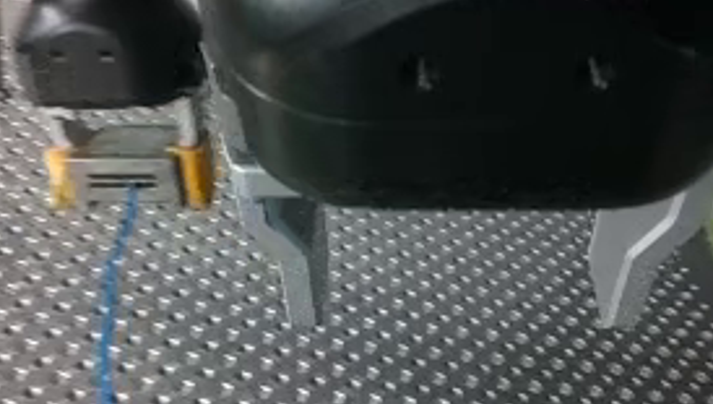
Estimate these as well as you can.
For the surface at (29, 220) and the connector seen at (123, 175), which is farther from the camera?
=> the surface at (29, 220)
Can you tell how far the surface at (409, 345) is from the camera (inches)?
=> 18.5 in
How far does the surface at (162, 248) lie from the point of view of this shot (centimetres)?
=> 49.7 cm
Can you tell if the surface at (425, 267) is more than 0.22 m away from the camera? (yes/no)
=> yes
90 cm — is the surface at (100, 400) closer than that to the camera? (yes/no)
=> yes
